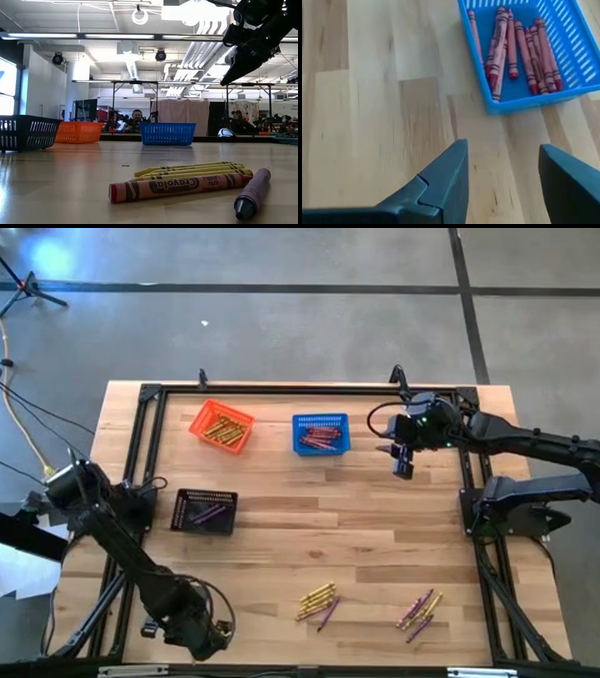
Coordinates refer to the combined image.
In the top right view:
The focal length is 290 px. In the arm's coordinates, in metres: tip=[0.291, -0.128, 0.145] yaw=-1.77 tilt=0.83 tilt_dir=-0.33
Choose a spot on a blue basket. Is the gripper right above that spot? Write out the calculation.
Blue basket: pixel (585, 36)
Where the gripper would land: (469, 207)
Gap right in the picture: about 0.098 m
Gap up in the picture: about 0.146 m
Picture right, in the arm's axes = (cos(yaw), sin(yaw)) = (cos(-1.77), sin(-1.77)) = (-0.198, -0.980)
Picture up, in the arm's axes = (-sin(yaw), cos(yaw)) = (0.980, -0.198)
Move = gap right * picture right + gap up * picture up = 0.098 * (-0.198, -0.980) + 0.146 * (0.980, -0.198) = (0.124, -0.125) m
Target = tip + move = (0.291, -0.128) + (0.124, -0.125) = (0.415, -0.253) m
Length of the move = sqrt(0.124^2 + (-0.125)^2) = 0.176 m
Lined up (within 0.02 m)? 0.176 >= 0.02, so no
